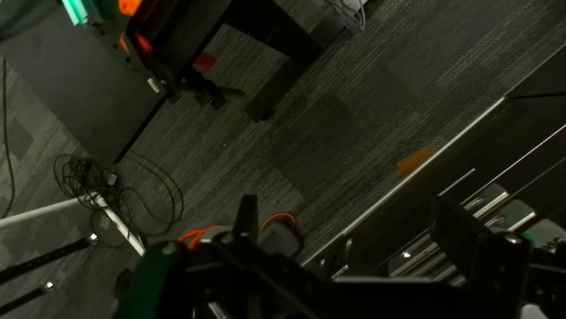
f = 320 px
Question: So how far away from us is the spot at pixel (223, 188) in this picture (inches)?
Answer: It's 53.8 inches away.

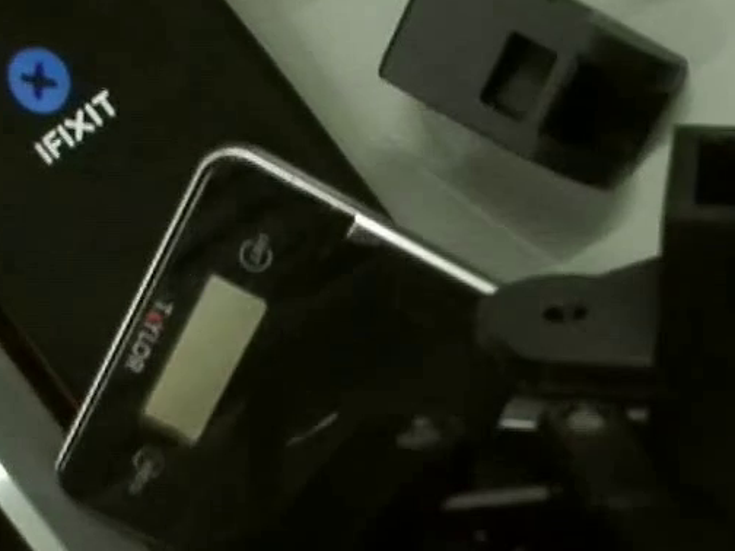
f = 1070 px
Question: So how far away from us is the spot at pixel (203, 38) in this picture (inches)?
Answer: It's 14.3 inches away.

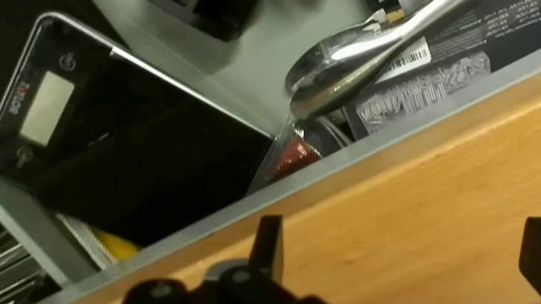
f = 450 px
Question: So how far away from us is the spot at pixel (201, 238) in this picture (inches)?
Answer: It's 11.8 inches away.

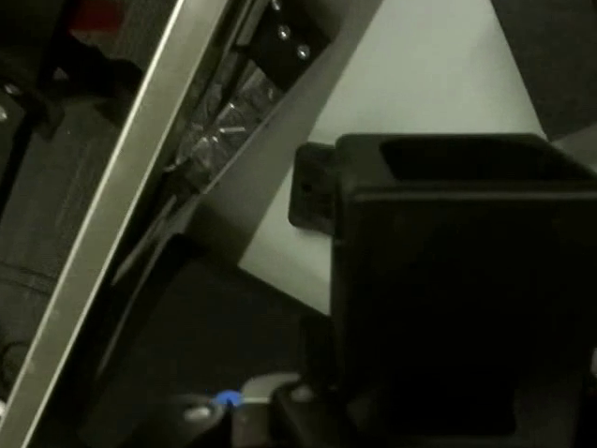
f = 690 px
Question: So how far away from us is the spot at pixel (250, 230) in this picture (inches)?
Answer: It's 13.8 inches away.

